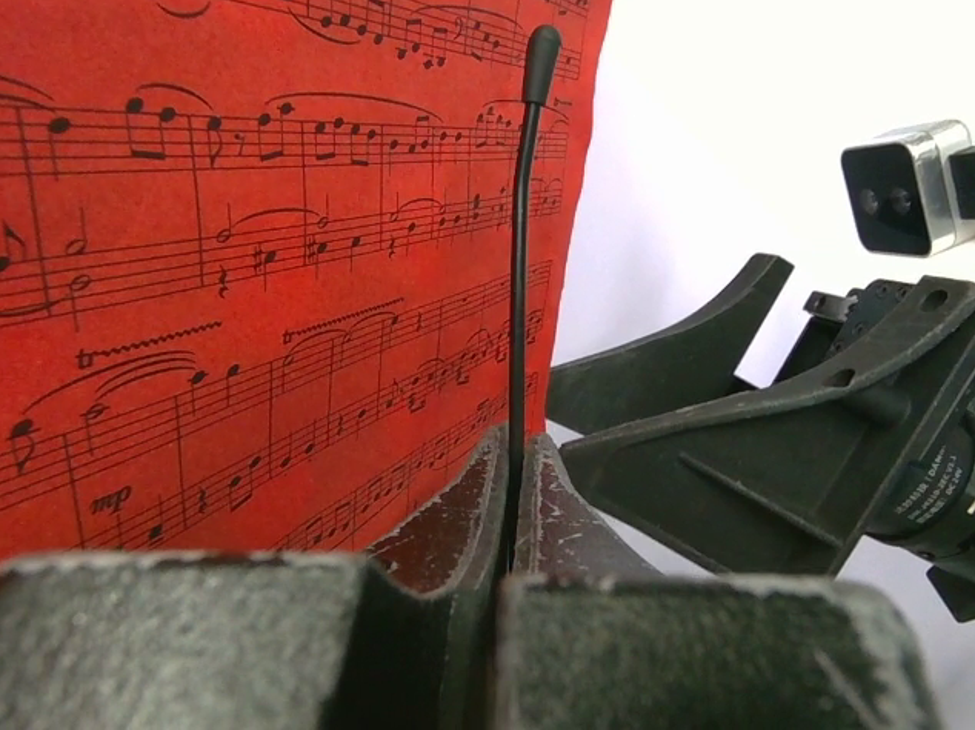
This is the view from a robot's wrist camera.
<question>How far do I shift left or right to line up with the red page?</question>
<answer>left by 4.4 centimeters</answer>
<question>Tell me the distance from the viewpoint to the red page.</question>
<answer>approx. 9.3 centimeters</answer>
